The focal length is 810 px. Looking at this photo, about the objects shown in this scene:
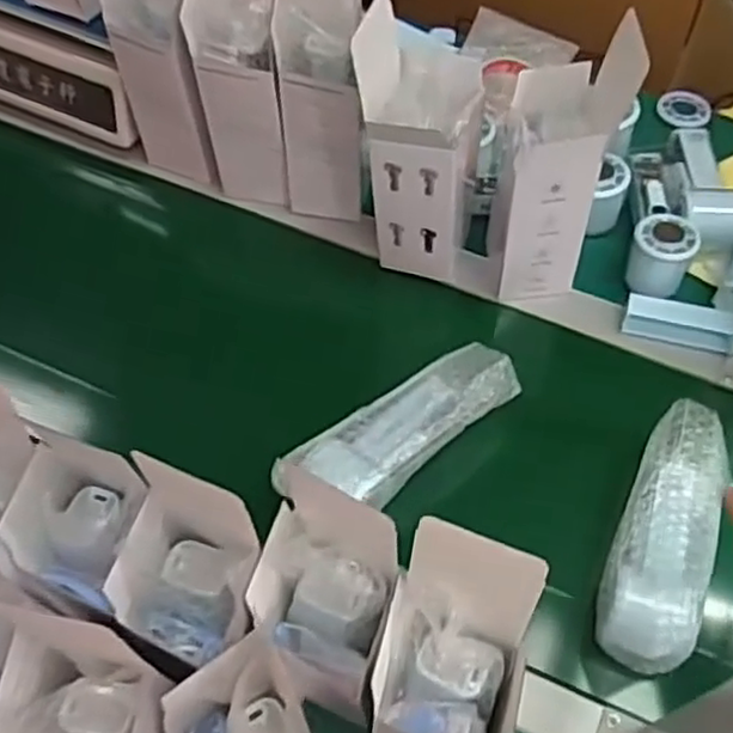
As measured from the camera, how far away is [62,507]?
1.628 feet

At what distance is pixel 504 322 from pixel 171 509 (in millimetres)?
463

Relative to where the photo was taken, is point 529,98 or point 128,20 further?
point 128,20

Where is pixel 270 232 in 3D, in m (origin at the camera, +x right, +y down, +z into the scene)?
(-0.097, -0.136, 0.852)

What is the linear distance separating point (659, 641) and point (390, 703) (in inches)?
7.58

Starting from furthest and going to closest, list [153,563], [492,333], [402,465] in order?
1. [492,333]
2. [402,465]
3. [153,563]

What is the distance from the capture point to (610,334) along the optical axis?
0.735 metres

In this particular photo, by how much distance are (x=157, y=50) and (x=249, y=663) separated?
547 mm

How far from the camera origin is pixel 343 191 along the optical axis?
0.780 metres

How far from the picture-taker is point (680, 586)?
551mm

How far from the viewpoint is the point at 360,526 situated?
0.456m

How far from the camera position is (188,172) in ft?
2.795

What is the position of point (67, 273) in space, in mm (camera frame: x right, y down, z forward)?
(-398, -121, 1113)

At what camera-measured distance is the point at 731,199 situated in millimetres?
742

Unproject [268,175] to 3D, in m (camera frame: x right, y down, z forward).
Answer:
(-0.093, -0.181, 0.795)

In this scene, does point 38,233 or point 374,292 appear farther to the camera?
point 38,233

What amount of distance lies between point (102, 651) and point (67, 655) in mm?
18

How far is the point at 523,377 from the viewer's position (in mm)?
820

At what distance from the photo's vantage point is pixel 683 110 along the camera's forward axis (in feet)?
2.891

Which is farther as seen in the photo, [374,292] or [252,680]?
[374,292]

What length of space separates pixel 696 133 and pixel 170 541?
0.657m

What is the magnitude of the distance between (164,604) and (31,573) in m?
0.083

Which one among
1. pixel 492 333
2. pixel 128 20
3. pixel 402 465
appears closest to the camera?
pixel 402 465
